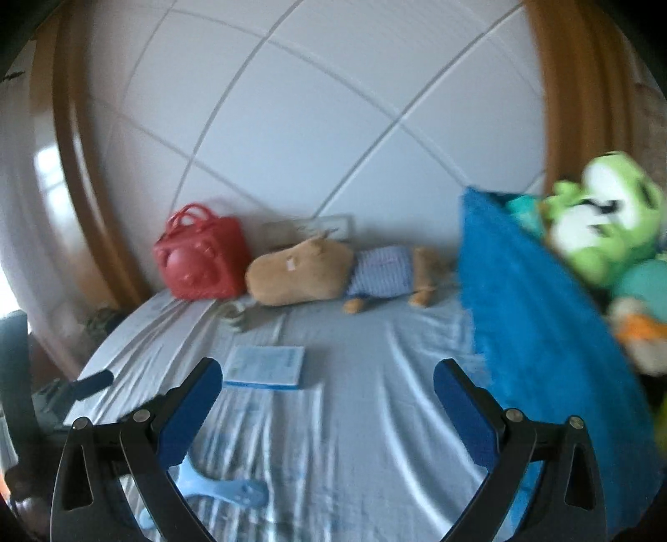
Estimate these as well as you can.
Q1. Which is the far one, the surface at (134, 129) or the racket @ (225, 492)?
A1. The surface at (134, 129).

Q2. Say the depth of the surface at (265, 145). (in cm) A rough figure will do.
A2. 59 centimetres.

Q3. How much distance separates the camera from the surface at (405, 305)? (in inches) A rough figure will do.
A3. 24 inches.

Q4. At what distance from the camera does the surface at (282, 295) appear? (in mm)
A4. 622 millimetres.

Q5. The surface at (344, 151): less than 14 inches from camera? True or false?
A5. False.

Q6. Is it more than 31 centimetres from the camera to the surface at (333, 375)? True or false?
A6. True.

